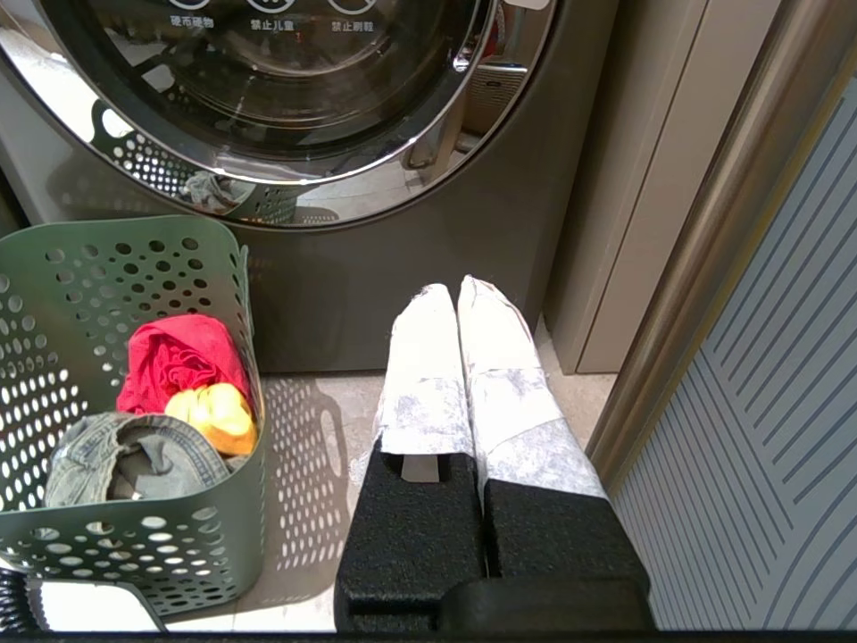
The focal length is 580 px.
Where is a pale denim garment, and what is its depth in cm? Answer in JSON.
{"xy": [129, 456], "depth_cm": 60.3}
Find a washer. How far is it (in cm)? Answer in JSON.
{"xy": [363, 126], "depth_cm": 60.4}
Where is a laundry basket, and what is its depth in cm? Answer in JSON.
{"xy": [70, 282], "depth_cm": 67.8}
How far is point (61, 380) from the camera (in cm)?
70.6
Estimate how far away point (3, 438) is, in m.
0.560
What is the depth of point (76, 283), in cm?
68.1
